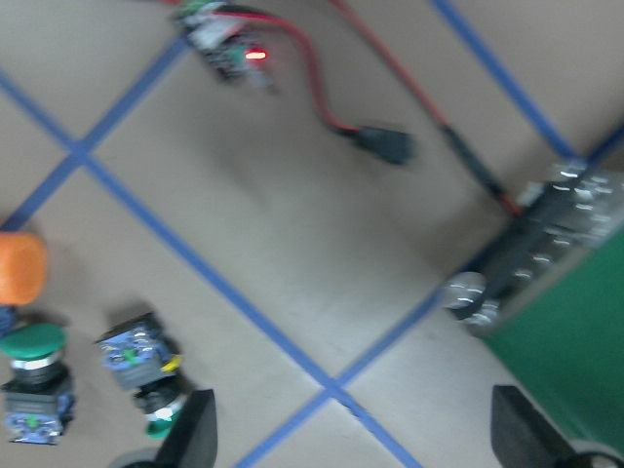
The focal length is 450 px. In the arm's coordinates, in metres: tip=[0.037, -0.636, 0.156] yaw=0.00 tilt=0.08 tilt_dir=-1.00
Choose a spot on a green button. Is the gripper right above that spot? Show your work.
Green button: pixel (33, 341)
Where the gripper would land: (324, 275)
Gap right in the image ≈ -0.194 m
Gap up in the image ≈ -0.032 m
Image right, in the arm's axes = (cos(yaw), sin(yaw)) = (cos(0.00), sin(0.00)) = (1.000, 0.000)
Image up, in the arm's axes = (-sin(yaw), cos(yaw)) = (0.000, 1.000)
Move = gap right × image right + gap up × image up = -0.194 × (1.000, 0.000) + (-0.032) × (0.000, 1.000) = (-0.194, -0.032) m
Target = tip + move = (0.037, -0.636) + (-0.194, -0.032) = (-0.157, -0.668) m
Distance to move = √((-0.194)² + (-0.032)²) = 0.197 m
Lined up (within 0.02 m)? 0.197 ≥ 0.02, so no
